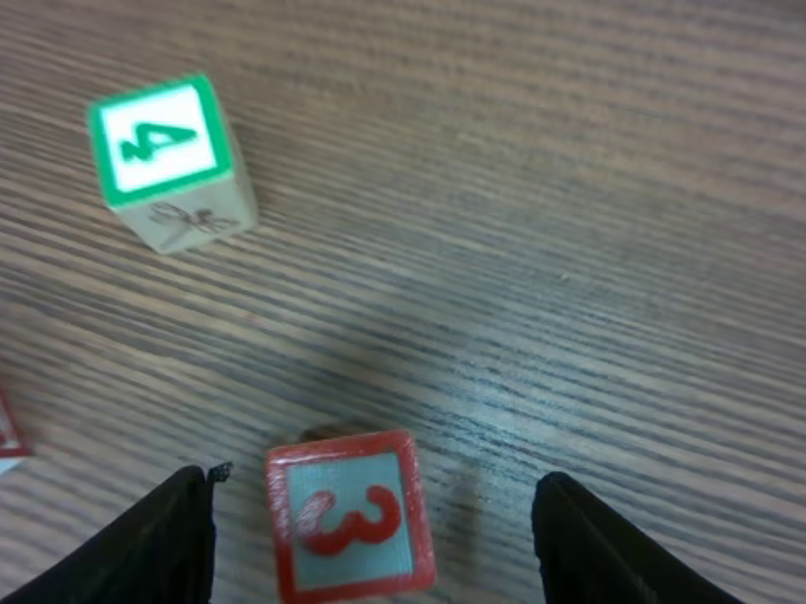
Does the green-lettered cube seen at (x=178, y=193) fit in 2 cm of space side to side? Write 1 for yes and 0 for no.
0
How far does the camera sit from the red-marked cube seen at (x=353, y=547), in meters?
Approximately 0.102 m
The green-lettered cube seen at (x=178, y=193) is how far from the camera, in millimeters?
Approximately 124 mm
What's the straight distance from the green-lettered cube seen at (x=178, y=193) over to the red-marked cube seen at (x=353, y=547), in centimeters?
Approximately 8.5 cm
